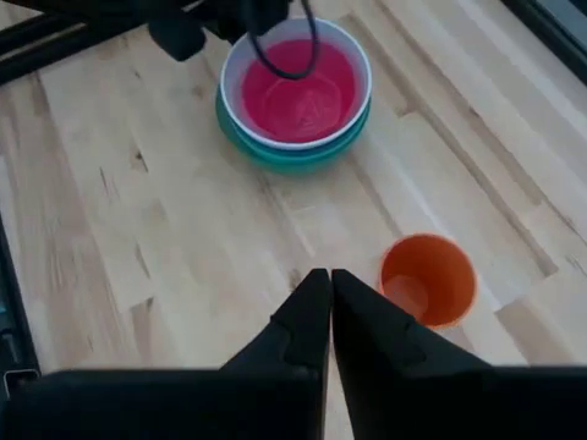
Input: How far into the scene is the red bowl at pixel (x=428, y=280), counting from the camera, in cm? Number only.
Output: 38.2
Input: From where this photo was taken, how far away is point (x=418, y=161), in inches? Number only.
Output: 18.6
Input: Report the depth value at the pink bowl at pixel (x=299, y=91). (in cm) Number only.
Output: 47.4
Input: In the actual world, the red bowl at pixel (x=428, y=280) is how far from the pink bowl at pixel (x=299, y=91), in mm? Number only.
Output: 263
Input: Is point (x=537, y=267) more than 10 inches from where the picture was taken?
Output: Yes
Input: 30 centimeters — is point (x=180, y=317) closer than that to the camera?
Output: No
